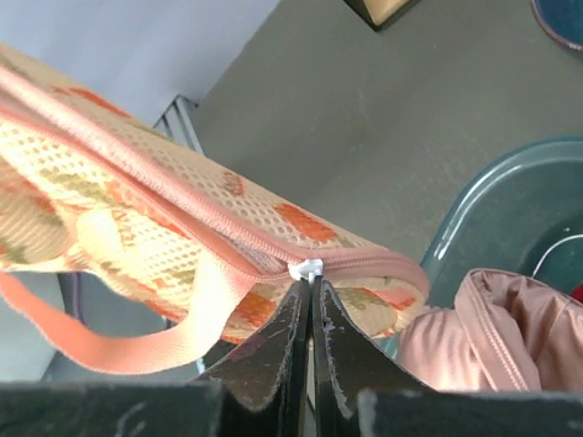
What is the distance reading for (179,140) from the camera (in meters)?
0.734

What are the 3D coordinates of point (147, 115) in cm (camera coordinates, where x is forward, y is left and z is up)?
(78.0, 22.5, 16.2)

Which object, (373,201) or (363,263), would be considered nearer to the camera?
(363,263)

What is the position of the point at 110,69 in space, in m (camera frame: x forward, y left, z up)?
(0.702, 0.255, 0.210)

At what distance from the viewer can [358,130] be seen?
503mm

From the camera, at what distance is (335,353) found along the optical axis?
0.289 feet

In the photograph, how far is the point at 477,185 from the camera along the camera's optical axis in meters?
0.318

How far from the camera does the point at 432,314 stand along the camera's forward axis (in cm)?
28.1

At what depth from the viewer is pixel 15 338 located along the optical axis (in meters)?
0.738

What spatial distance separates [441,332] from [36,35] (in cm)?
62.3

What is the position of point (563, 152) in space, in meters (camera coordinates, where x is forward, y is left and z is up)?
(0.285, -0.167, 0.041)

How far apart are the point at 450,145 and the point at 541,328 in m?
0.214

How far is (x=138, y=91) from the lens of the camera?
745 mm

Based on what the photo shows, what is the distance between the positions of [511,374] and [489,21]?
1.075 feet

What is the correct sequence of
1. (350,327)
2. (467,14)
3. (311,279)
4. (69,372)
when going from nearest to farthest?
(350,327) < (311,279) < (467,14) < (69,372)

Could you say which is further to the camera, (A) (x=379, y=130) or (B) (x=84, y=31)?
(B) (x=84, y=31)

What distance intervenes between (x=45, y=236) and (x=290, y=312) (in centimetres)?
14.0

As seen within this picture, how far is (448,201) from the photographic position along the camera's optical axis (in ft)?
1.354

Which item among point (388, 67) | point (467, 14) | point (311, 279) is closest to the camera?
point (311, 279)

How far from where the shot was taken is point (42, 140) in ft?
0.534

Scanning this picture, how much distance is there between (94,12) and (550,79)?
55.1 centimetres

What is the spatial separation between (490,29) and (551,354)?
30.5cm

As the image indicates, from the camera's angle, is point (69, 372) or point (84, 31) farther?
point (69, 372)
